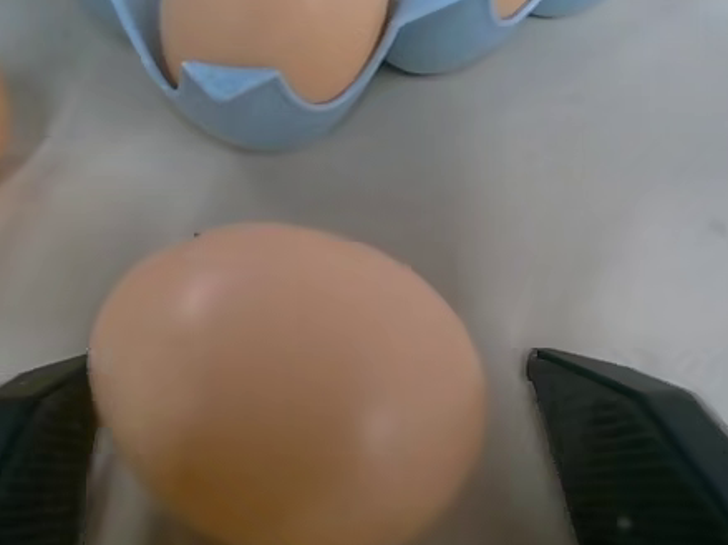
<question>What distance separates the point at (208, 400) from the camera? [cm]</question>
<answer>7.0 centimeters from the camera.</answer>
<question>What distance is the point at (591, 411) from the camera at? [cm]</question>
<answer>Roughly 8.3 centimeters.</answer>
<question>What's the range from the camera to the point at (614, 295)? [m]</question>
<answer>0.118 meters, roughly.</answer>
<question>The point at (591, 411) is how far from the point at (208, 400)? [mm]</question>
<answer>Roughly 46 millimeters.</answer>
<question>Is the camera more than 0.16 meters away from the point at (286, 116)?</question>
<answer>Nope.</answer>
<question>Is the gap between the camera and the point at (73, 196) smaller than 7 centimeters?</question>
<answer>Nope.</answer>
